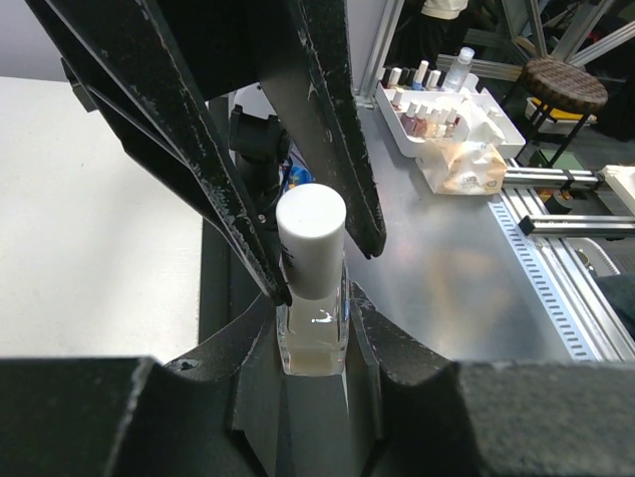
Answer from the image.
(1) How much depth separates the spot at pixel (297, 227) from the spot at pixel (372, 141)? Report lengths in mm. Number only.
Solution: 682
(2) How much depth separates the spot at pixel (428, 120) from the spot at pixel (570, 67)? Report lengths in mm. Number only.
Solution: 832
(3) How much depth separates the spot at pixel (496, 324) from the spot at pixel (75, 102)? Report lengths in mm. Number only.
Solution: 116
